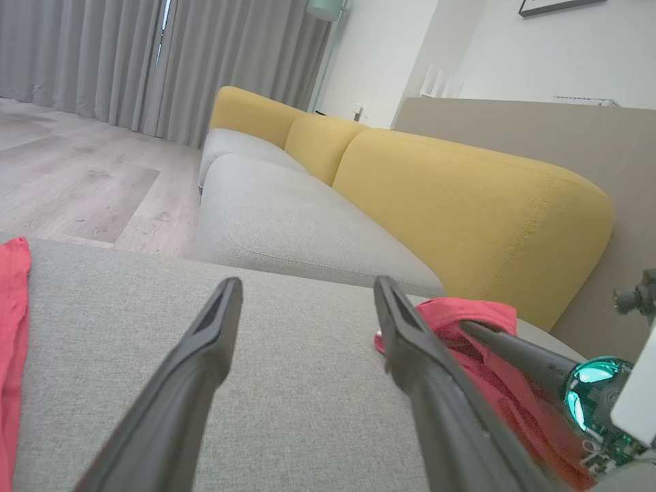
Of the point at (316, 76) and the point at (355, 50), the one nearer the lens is the point at (355, 50).
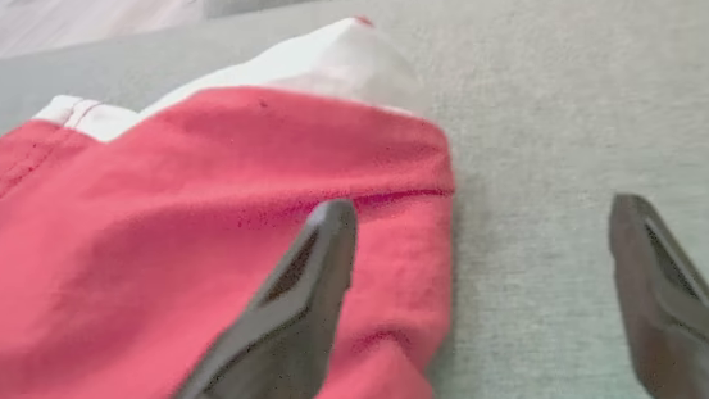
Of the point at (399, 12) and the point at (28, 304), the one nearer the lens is the point at (28, 304).
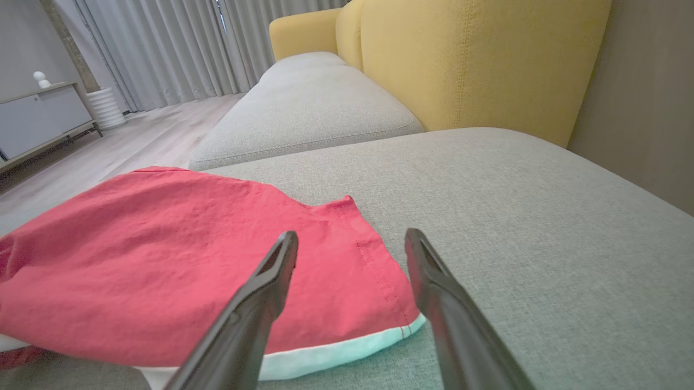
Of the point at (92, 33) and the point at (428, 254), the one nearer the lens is the point at (428, 254).
